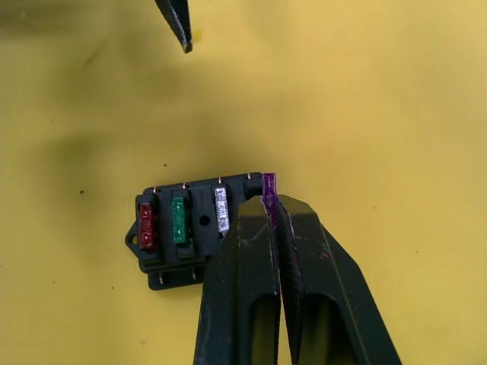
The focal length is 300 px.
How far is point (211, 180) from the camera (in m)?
0.158
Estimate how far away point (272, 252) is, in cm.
6.8
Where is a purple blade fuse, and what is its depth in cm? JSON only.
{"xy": [269, 195], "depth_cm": 9.6}
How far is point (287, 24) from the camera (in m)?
0.213
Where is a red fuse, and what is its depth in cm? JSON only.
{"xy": [148, 218], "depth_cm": 14.1}
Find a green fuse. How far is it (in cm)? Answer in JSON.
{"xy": [179, 214], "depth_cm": 14.1}
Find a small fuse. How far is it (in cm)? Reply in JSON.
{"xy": [221, 192], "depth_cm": 14.5}
